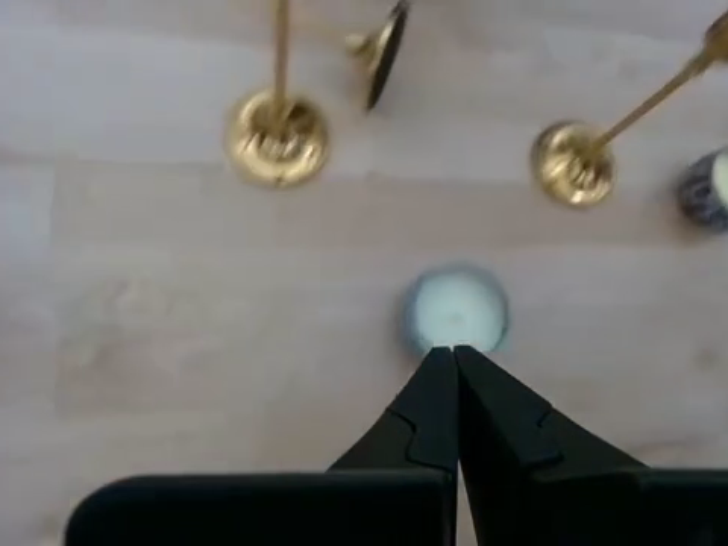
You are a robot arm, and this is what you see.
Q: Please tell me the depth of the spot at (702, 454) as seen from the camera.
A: 32 cm.
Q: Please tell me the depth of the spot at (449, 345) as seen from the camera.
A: 28 cm.
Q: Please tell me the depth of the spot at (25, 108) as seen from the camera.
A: 31 cm.
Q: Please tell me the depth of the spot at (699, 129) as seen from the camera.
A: 39 cm.
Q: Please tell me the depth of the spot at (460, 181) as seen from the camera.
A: 34 cm.
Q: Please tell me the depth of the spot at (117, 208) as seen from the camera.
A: 31 cm.
